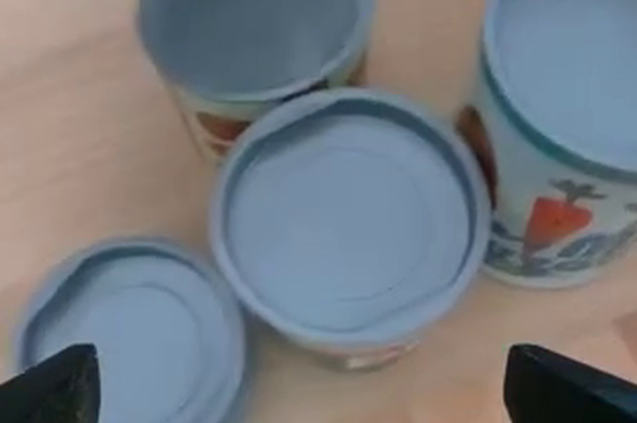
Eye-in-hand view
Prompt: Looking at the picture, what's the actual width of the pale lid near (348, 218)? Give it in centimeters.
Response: 6.5 cm

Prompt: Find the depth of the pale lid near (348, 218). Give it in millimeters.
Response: 161 mm

